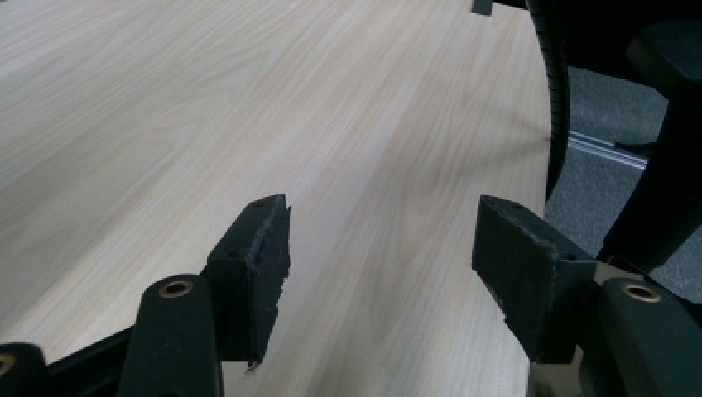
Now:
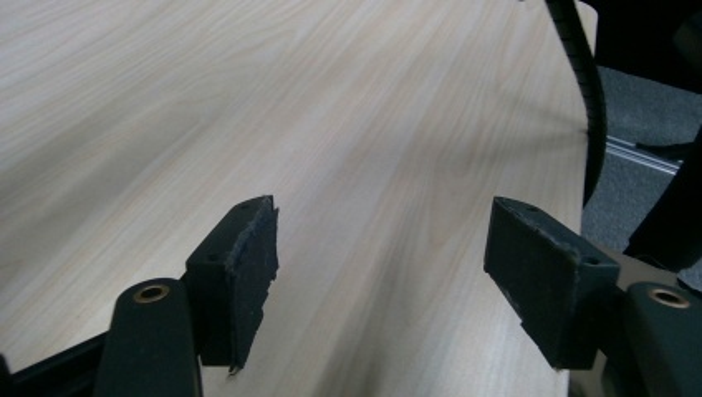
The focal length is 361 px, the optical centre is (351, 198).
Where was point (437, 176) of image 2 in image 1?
[406, 192]
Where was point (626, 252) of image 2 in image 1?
[600, 253]
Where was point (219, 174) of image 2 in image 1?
[193, 199]
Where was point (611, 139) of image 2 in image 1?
[591, 139]
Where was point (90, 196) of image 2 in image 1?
[65, 226]
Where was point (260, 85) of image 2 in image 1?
[234, 108]
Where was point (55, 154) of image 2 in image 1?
[30, 186]
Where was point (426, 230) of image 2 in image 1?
[395, 247]
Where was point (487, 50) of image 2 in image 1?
[455, 65]
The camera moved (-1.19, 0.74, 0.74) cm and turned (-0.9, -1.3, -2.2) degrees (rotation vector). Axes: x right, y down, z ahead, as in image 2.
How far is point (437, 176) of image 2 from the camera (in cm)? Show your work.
Match in image 1: (406, 192)
Lens distortion: small
Corrected for the turn = (406, 192) rotated by (0.9, 1.3, 2.2) degrees = (415, 189)
Shift in x = 415 - 437 = -22 px
Pixels from centre = 415 - 351 = 64 px
Depth = (focal length * move right - pixels from centre * move ahead) / shift = (361 * (-1.19) - 64 * 0.74) / (-22) = (-429.59 - 47.36) / (-22) = -476.95 / (-22) = 21.7 cm
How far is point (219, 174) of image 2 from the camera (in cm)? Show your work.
Match in image 1: (193, 199)
Lens distortion: small
Corrected for the turn = (193, 199) rotated by (0.9, 1.3, 2.2) degrees = (203, 187)
Shift in x = 203 - 219 = -16 px
Pixels from centre = 203 - 351 = -148 px
Depth = (focal length * move right - pixels from centre * move ahead) / shift = (361 * (-1.19) - (-148) * 0.74) / (-16) = (-429.59 - (-109.52)) / (-16) = -320.07 / (-16) = 20.0 cm
